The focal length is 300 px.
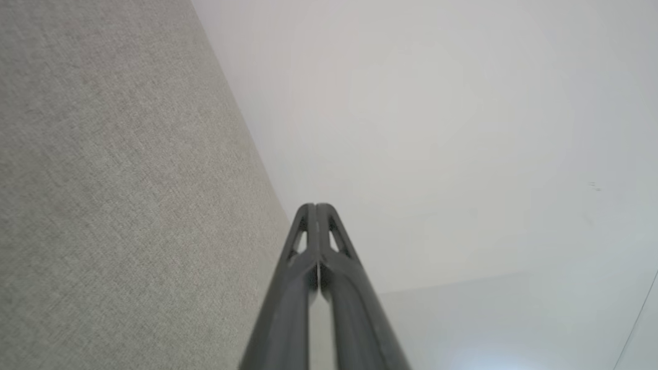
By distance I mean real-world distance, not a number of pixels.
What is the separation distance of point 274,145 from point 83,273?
0.499m

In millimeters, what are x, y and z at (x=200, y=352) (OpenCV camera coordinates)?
(-95, 124, 228)

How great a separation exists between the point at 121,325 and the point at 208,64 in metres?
0.283

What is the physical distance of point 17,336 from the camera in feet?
0.412

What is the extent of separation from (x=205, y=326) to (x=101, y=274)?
9.8cm

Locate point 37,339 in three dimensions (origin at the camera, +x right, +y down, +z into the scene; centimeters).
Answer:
(-13.2, 7.1, 13.3)

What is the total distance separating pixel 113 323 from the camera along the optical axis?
16.8 centimetres

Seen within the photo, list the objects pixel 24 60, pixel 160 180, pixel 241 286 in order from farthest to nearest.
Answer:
pixel 241 286 → pixel 160 180 → pixel 24 60

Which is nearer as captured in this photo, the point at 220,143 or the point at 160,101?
the point at 160,101

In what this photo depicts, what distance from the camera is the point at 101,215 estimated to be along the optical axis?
0.171 metres

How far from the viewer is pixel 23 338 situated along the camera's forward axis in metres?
0.128

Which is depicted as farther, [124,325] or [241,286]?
[241,286]

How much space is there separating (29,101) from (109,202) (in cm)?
6.7

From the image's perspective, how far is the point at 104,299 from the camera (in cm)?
16.5

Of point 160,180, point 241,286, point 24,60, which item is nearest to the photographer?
point 24,60

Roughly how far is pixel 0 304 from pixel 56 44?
139 mm

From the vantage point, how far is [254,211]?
367 mm

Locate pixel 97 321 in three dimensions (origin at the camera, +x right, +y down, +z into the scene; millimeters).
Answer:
(-123, 73, 160)

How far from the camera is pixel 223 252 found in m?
0.280

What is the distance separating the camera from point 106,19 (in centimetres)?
20.3

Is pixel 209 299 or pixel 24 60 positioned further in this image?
pixel 209 299

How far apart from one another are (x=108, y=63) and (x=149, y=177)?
8.3 cm

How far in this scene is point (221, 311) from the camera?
0.260 metres
